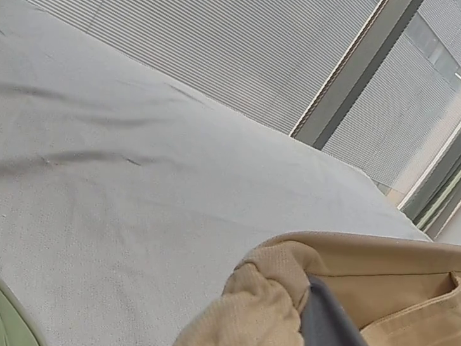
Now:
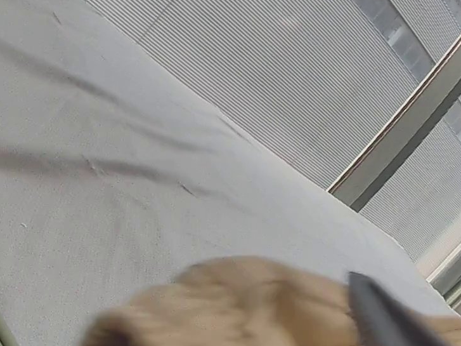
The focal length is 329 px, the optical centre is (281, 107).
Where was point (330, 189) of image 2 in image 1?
[296, 124]
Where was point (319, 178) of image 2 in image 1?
[286, 116]
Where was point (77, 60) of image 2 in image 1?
[24, 69]
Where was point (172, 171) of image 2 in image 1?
[119, 148]
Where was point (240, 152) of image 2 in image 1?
[191, 115]
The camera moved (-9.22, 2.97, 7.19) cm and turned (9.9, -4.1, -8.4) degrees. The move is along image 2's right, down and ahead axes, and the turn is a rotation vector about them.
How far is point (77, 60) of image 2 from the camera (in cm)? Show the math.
In image 1: (24, 69)
Lens distortion: too large to triangulate
Depth ≈ 45.9 cm
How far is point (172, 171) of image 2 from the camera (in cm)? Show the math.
In image 1: (119, 148)
Lens distortion: too large to triangulate
Depth ≈ 42.9 cm
